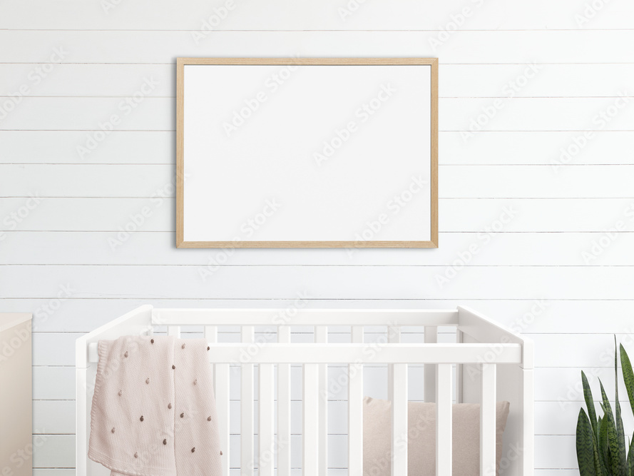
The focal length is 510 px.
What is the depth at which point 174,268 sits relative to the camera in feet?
5.94

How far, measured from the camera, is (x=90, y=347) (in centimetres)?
108

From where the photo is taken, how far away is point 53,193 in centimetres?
179

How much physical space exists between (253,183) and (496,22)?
104 centimetres

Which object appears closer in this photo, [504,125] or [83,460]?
[83,460]

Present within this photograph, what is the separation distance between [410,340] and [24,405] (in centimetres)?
133

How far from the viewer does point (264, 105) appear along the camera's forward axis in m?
1.80

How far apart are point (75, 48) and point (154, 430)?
54.9 inches

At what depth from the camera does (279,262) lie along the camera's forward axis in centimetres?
183

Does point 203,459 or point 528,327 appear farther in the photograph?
point 528,327

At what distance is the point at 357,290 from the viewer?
183 cm

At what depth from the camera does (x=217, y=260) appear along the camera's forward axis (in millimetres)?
1820

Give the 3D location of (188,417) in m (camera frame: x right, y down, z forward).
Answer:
(-0.27, 0.38, 1.08)

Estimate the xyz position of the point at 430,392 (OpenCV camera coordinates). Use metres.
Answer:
(0.37, 0.51, 1.69)

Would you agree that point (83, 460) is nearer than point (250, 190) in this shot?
Yes

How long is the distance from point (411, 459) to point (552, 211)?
40.9 inches

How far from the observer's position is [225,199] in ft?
5.92

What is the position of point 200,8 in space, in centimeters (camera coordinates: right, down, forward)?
(-42, -82, 180)

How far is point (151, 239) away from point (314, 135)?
69 centimetres

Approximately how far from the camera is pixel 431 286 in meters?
1.84

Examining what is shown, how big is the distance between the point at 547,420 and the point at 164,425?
141cm
